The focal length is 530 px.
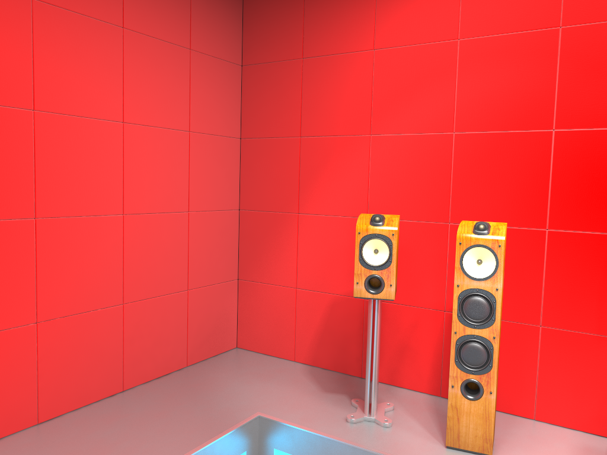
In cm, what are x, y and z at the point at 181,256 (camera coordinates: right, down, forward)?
(-76, 18, 328)

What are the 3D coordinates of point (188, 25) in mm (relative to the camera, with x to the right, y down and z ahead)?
(-701, -1230, 3194)

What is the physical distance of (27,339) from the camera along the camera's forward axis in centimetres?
247

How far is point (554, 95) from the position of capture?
261 cm

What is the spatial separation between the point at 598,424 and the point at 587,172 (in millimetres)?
1239

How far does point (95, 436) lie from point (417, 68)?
2530 mm

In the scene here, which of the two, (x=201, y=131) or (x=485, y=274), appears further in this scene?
(x=201, y=131)

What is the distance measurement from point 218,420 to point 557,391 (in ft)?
5.67

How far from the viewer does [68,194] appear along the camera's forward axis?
2.60 meters

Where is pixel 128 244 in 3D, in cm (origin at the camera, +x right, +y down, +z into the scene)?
(-98, 9, 293)

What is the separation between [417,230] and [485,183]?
1.51 ft

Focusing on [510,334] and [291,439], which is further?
[510,334]

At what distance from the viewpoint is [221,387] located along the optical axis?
3072 millimetres

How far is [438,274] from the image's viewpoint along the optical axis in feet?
9.77

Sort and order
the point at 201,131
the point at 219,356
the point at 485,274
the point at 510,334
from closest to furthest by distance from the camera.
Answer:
the point at 485,274
the point at 510,334
the point at 201,131
the point at 219,356

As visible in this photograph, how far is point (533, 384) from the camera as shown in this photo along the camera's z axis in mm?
2739

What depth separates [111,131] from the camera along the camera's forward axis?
2.78 m

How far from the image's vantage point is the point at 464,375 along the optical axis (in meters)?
2.37

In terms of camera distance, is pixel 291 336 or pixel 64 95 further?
pixel 291 336

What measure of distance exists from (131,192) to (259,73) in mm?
1257

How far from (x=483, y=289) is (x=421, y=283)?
2.40 ft

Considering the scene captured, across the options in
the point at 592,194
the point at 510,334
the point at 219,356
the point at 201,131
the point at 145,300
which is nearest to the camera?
the point at 592,194

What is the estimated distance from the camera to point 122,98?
2.83 metres
